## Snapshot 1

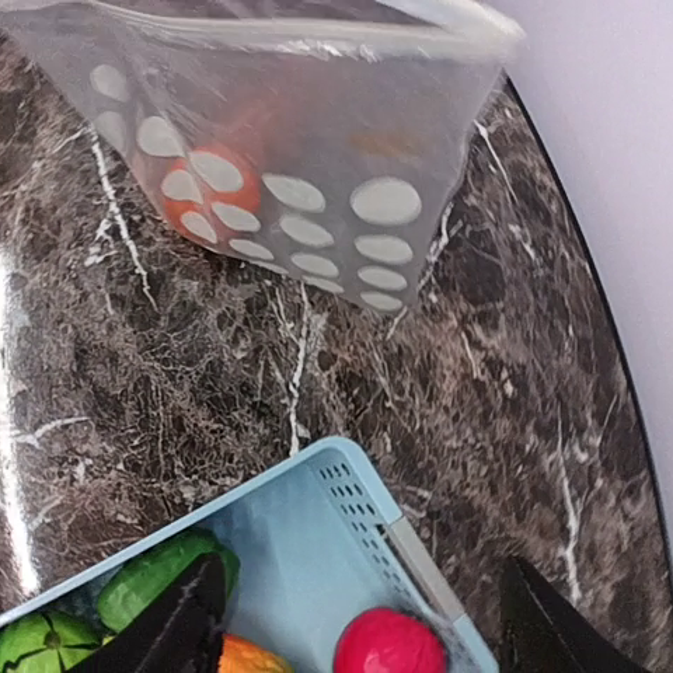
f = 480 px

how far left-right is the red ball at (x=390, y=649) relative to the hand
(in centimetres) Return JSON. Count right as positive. {"right_cm": 1.9}
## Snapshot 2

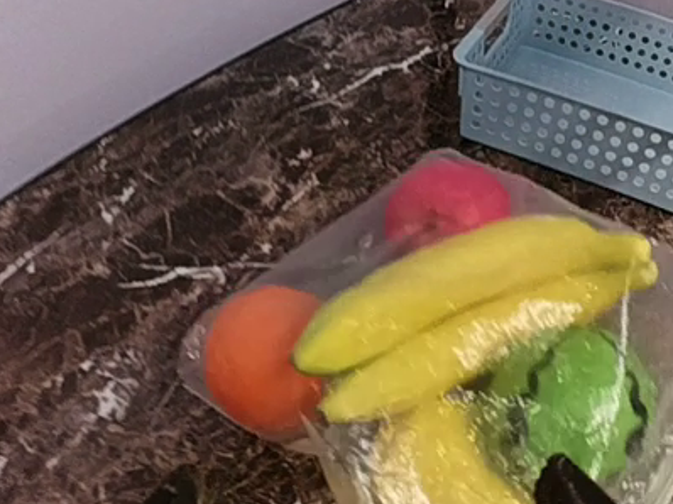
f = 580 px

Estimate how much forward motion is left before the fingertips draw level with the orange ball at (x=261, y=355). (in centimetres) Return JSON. {"answer_cm": 13.3}
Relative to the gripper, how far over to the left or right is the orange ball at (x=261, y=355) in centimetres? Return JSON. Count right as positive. {"right_cm": -4.8}
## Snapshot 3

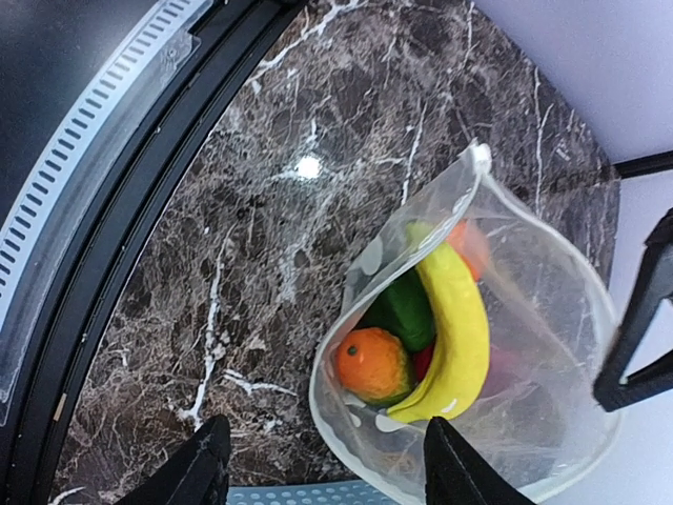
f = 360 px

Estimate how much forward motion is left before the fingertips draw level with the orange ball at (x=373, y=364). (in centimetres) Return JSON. {"answer_cm": 13.1}
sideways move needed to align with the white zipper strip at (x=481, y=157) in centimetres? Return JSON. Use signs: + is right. {"right_cm": 7.6}
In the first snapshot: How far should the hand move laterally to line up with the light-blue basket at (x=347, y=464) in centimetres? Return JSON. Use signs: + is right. {"right_cm": -0.9}
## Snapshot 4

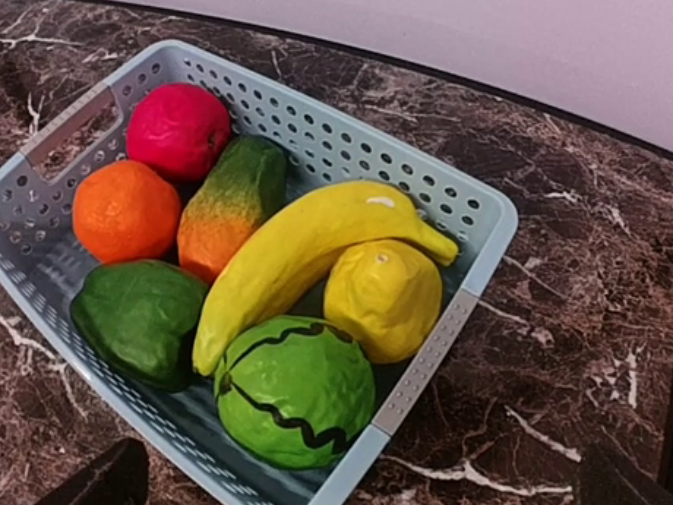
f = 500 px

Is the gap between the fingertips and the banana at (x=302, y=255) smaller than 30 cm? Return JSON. {"answer": true}
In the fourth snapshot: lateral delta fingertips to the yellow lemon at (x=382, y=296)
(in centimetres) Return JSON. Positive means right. {"right_cm": 1.0}
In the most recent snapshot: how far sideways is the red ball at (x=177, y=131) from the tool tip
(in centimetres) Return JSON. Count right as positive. {"right_cm": -12.4}
